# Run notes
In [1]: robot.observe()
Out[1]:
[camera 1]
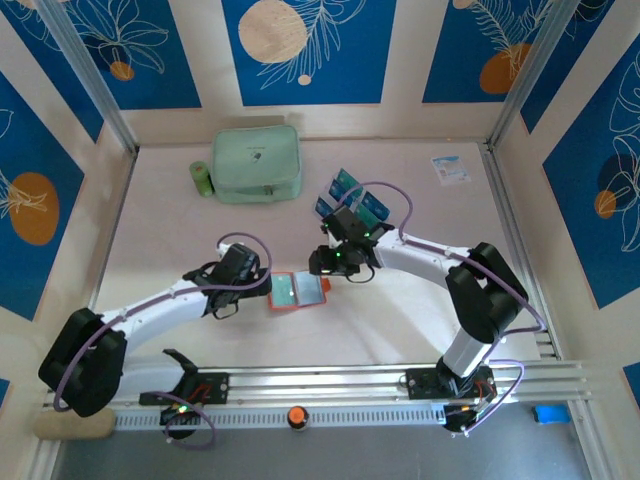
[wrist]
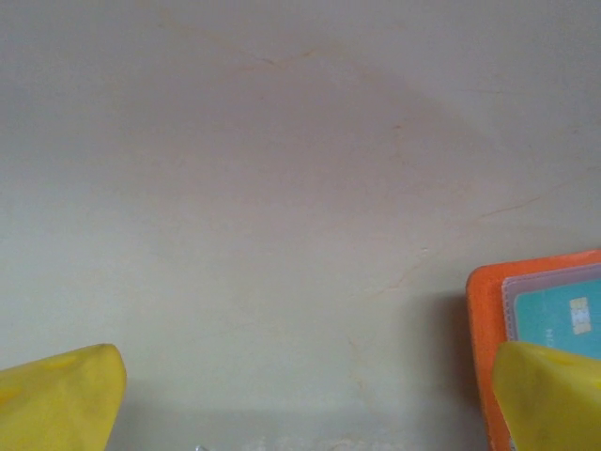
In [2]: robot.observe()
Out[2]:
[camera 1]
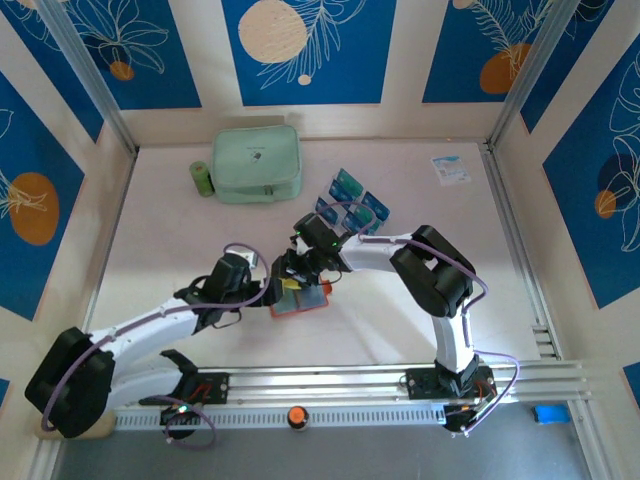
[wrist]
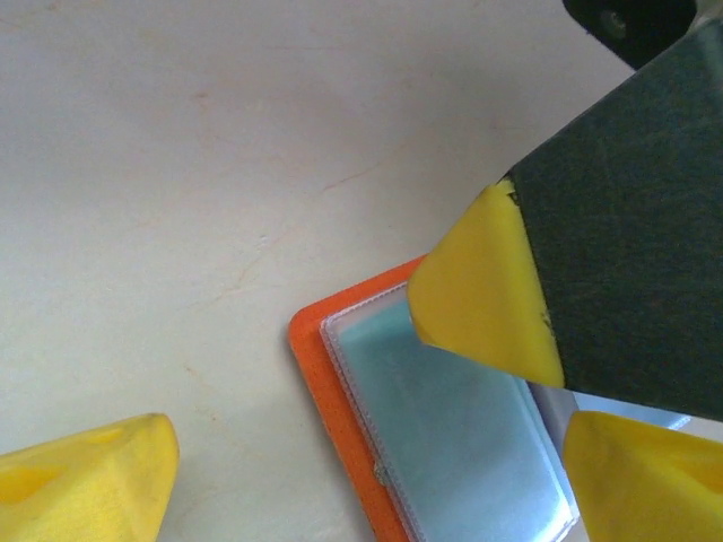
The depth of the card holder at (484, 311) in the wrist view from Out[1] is 11.7 cm.
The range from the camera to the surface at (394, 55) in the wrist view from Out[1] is 13.7 cm.
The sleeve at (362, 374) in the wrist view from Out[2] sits 12.7 cm from the camera.
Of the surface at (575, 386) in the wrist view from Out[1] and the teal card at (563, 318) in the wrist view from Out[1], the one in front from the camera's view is the surface at (575, 386) in the wrist view from Out[1].
